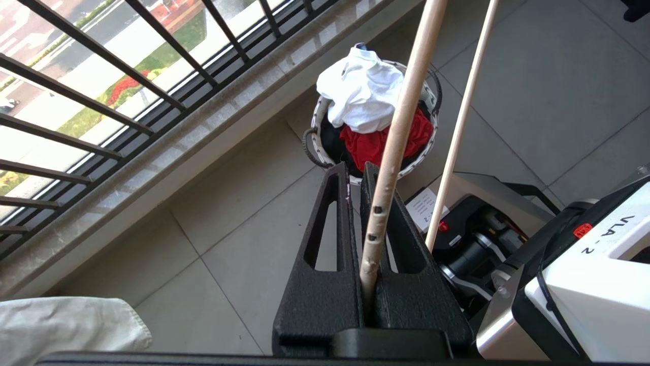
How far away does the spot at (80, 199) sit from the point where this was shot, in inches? About 42.0 inches
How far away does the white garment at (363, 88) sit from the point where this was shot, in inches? About 34.3 inches
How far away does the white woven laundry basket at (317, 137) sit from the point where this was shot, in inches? About 38.8 inches
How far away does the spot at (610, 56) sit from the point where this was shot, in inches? About 48.2 inches
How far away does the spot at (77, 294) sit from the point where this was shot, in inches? About 51.8 inches
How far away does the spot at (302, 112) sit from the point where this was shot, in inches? About 52.2 inches
